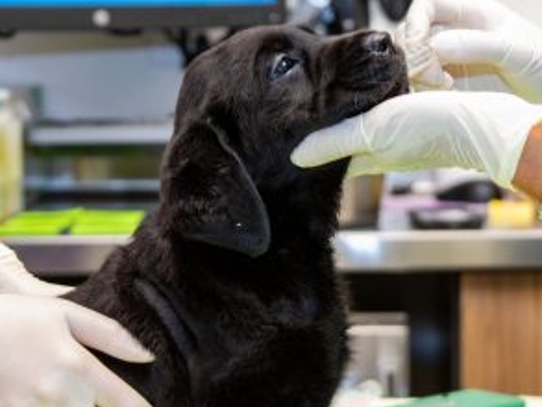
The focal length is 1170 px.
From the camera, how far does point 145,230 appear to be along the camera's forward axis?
46.2 inches

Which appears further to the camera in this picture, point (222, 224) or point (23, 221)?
point (23, 221)

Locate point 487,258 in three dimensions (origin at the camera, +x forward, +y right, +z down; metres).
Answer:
(2.16, 0.40, 0.10)

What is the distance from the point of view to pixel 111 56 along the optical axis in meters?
2.87

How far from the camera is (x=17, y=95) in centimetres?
278

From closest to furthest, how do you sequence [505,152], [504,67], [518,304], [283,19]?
[505,152] < [504,67] < [518,304] < [283,19]

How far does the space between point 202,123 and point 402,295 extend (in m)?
1.59

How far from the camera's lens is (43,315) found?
1.07 m

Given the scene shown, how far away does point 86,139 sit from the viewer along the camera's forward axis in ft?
8.74

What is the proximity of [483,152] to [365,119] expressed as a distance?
0.38ft

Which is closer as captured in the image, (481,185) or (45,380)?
(45,380)

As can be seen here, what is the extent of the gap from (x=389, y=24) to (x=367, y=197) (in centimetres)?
42

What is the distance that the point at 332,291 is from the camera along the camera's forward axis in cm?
116

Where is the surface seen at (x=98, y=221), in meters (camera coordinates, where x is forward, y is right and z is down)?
(2.41, -0.35, 0.04)

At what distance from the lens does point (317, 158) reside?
1099 mm

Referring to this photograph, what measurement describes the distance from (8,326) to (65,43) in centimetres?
188

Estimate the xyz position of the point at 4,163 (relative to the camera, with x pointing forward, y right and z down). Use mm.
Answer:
(2577, -570, -84)

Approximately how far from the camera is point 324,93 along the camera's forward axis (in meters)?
1.13

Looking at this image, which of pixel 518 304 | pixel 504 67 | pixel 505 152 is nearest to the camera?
pixel 505 152

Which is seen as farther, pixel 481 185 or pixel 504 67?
pixel 481 185

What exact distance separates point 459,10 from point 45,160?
1553 millimetres

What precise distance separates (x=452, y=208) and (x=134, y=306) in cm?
138

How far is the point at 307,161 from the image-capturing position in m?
1.10
